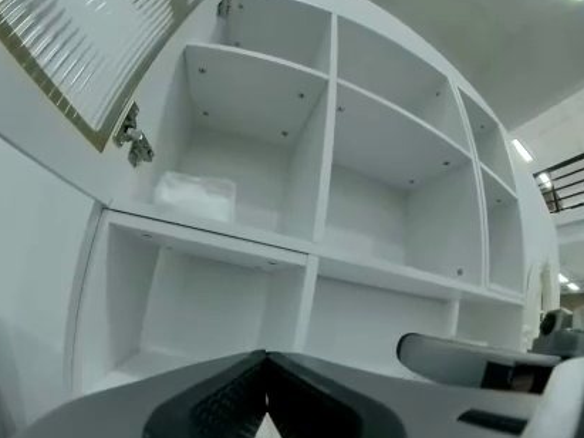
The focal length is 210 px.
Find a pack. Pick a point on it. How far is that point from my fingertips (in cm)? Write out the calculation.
Where the fingertips would meet: at (280, 342), depth ~ 11.0 cm
Pack: at (195, 194), depth ~ 26.5 cm
Forward = object depth - fingertip depth = 26.5 - 11.0 = 15.5 cm
Right of the fingertips ~ -9.8 cm
Down from the fingertips ~ -11.7 cm
Distance = sqrt(forward**2 + right**2 + down**2) = sqrt(15.5**2 + (-9.8)**2 + (-11.7)**2) = 21.8 cm
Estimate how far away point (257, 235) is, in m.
0.261
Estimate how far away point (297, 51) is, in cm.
52.9
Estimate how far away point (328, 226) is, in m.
0.553
